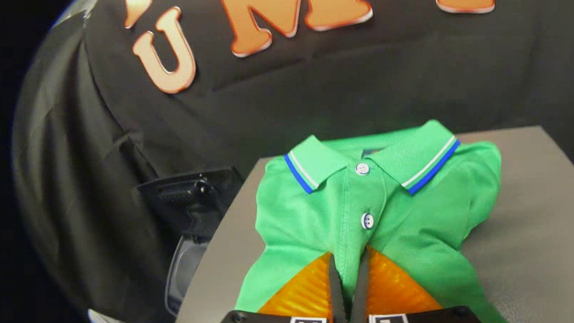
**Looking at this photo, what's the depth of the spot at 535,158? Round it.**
Close to 15 centimeters.

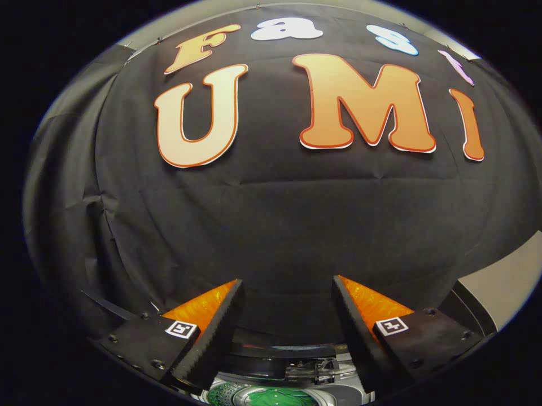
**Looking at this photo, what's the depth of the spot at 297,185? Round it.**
Close to 41 centimeters.

